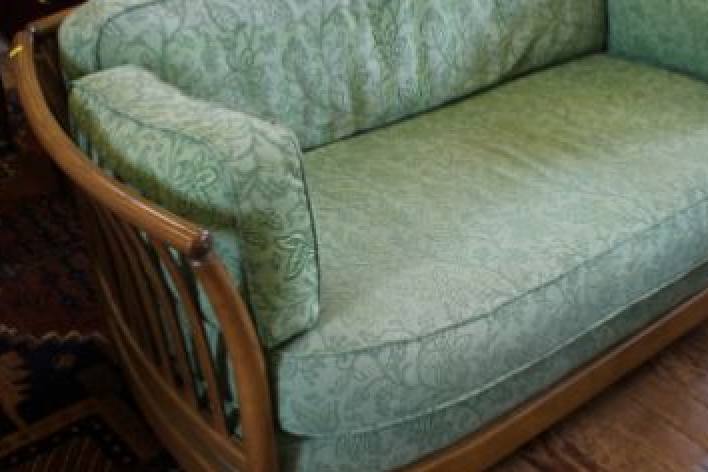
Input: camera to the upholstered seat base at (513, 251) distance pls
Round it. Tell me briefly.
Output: Roughly 8 ft from the viewpoint.
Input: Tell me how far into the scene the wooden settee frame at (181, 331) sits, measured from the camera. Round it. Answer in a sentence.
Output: It's about 7 ft away.
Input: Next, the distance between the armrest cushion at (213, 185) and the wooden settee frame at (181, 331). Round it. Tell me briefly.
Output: Approximately 1 ft.
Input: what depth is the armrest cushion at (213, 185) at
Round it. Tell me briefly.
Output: 7 ft, roughly.
